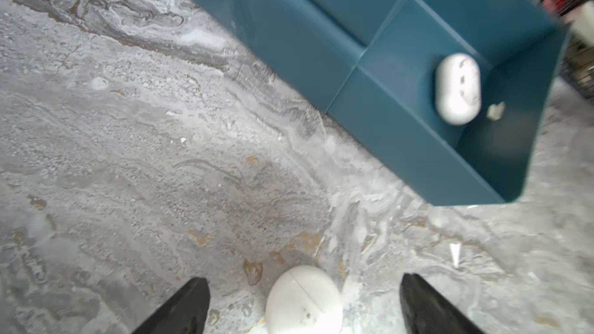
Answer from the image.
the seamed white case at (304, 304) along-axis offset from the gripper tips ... 20 millimetres.
